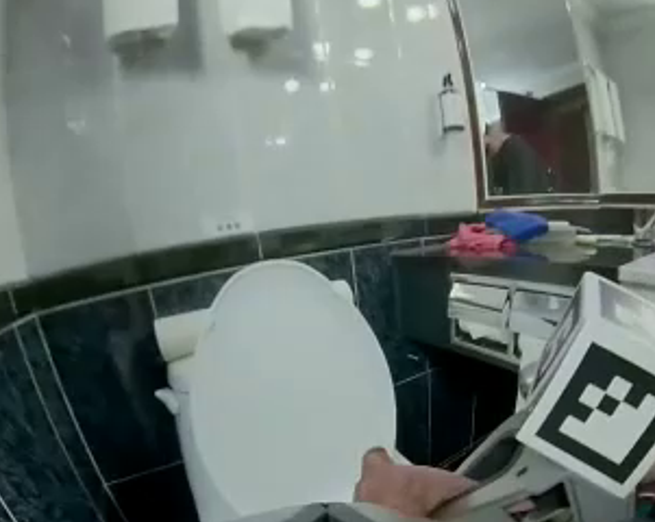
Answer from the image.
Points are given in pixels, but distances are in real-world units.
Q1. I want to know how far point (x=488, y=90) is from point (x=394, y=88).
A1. The distance is about 359 millimeters.

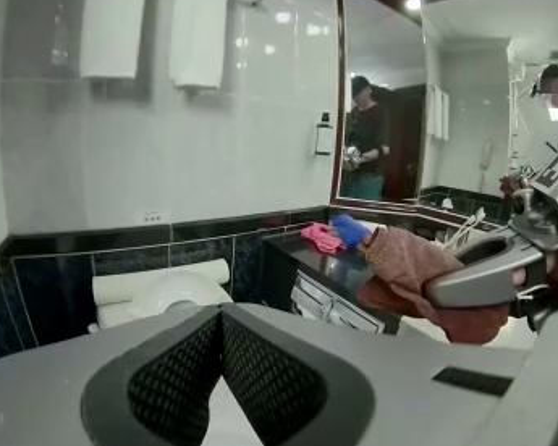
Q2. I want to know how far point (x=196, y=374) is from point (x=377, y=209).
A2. The distance is about 1097 millimeters.

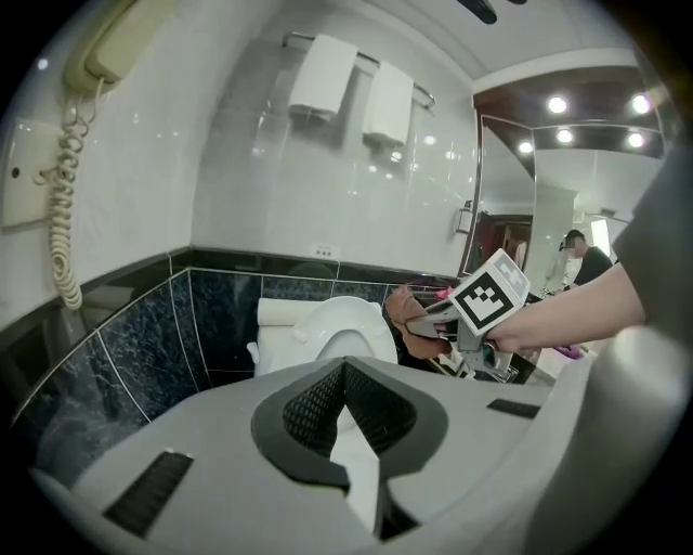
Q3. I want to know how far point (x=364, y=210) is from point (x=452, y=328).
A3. The distance is about 438 millimeters.

